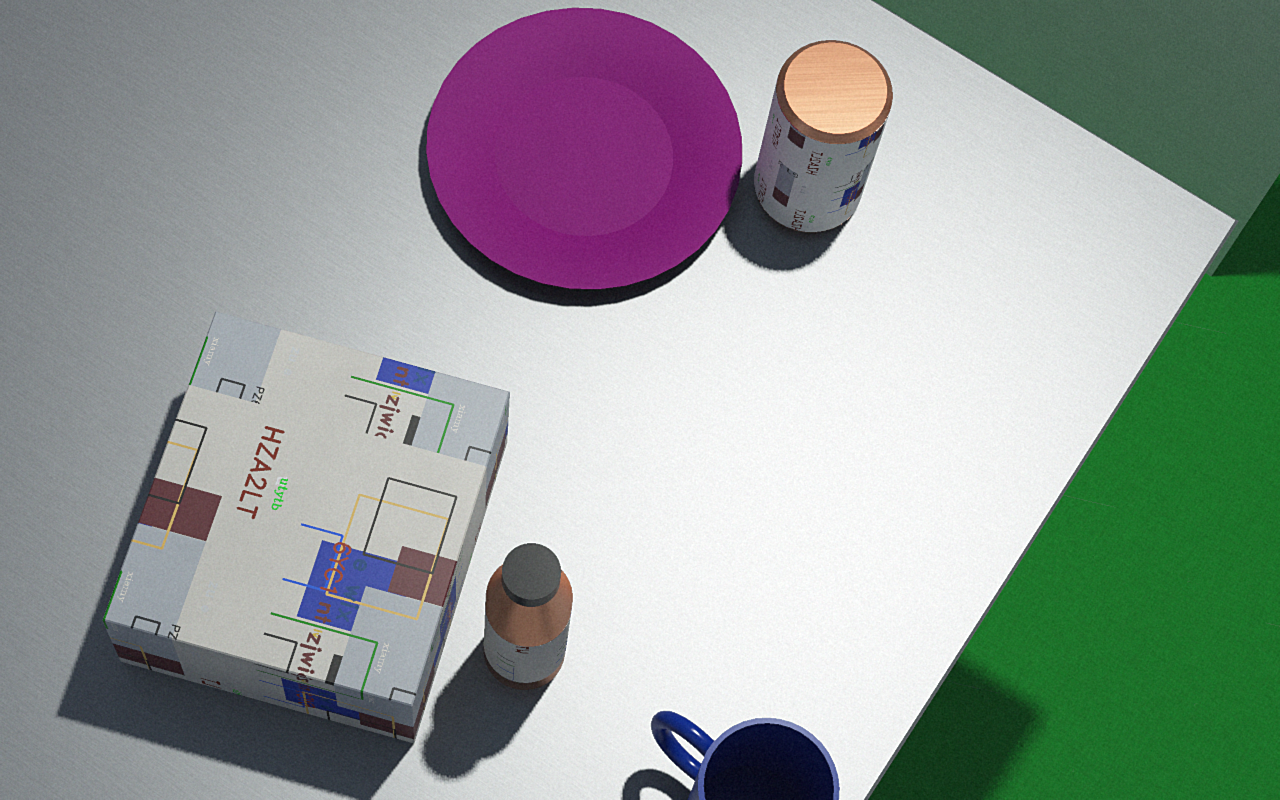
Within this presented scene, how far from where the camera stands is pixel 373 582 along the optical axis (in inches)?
52.08

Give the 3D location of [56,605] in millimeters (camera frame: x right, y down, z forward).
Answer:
(-323, 114, 1388)

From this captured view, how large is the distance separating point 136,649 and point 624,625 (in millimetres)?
269

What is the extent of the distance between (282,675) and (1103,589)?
104.5cm

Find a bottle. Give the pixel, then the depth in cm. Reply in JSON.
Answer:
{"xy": [527, 618], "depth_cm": 128.3}

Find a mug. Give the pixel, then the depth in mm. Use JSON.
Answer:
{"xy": [750, 760], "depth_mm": 1365}

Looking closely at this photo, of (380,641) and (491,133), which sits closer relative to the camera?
(380,641)

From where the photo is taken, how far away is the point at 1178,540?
7.209ft

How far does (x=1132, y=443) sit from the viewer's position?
7.313 ft

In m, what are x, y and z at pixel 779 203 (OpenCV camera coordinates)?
(0.082, -0.116, 1.482)

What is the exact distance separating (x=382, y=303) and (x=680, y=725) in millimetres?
329

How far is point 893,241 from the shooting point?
1.508 meters

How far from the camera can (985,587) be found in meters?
1.429

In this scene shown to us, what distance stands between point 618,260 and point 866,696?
294 millimetres

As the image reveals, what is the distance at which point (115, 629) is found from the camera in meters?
1.316

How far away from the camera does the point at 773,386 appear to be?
1.467 meters

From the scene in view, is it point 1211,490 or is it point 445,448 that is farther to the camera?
point 1211,490

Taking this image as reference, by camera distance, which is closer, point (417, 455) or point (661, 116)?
point (417, 455)

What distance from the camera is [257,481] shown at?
133.9 cm
